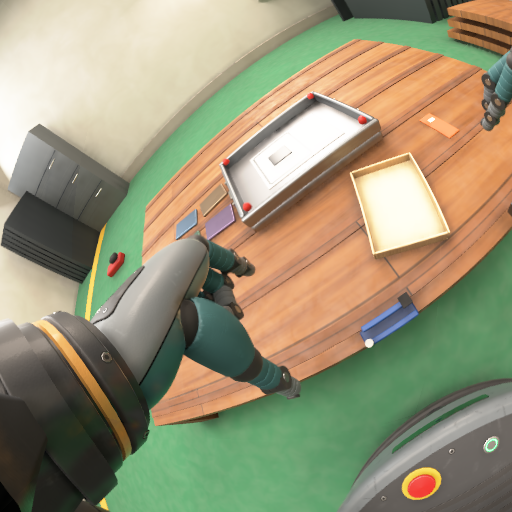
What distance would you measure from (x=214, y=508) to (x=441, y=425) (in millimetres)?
705

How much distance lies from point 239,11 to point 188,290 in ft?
8.555

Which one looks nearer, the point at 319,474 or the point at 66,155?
the point at 319,474

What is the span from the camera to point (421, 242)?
0.286 meters

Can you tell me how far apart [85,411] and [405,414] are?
0.511m

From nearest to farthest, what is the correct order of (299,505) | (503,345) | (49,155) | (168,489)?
(503,345), (299,505), (168,489), (49,155)

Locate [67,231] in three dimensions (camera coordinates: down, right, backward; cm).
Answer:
(-25.5, -196.0, -187.8)

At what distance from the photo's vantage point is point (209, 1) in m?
1.180

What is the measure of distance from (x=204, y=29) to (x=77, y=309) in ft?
9.836

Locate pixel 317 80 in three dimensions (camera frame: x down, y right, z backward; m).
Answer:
(-0.632, 0.222, -0.660)

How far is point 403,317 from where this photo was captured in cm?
27.5

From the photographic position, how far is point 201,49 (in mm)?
1556

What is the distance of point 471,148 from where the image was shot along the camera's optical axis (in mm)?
278

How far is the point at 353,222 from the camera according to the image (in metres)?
0.385

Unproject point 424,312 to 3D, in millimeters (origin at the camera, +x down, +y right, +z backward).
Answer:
(115, 342, -381)

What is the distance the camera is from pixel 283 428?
0.444 metres

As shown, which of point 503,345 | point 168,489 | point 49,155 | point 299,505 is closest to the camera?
point 503,345

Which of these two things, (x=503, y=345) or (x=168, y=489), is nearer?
(x=503, y=345)

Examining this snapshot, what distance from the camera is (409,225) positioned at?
319mm

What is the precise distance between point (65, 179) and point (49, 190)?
0.829 feet

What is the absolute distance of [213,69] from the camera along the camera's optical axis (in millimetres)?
1748

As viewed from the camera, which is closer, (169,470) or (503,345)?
(503,345)

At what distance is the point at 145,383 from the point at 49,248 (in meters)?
2.452
